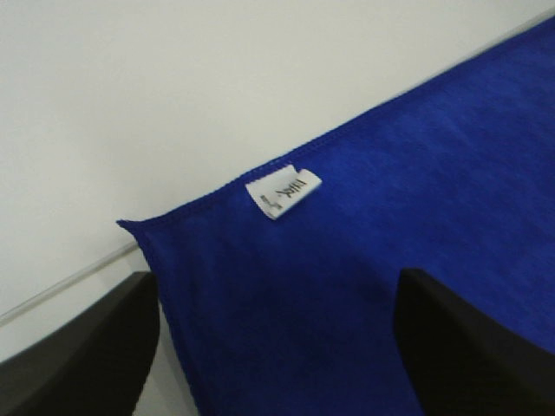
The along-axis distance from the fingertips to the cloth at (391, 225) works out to 3.0 inches.
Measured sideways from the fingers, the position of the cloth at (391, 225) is 2.1 inches to the right.
